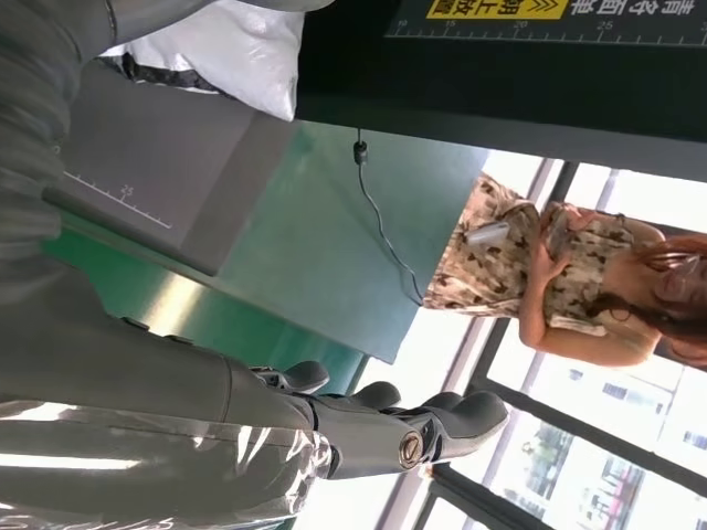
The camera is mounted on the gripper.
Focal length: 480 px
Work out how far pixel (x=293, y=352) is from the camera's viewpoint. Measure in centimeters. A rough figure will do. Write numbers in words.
fifty-two centimetres

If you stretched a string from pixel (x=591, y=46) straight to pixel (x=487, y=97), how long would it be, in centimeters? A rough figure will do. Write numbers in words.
five centimetres

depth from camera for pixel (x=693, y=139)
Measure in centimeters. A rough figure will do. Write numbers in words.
eighteen centimetres

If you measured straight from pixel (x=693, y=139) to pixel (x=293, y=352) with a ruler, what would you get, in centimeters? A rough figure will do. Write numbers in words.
forty-two centimetres

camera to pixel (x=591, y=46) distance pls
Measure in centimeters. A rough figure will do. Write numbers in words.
twenty-one centimetres

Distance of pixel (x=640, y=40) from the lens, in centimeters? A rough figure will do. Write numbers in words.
twenty centimetres

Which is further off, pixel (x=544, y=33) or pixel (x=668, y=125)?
pixel (x=544, y=33)

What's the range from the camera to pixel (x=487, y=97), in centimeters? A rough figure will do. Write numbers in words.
twenty-three centimetres

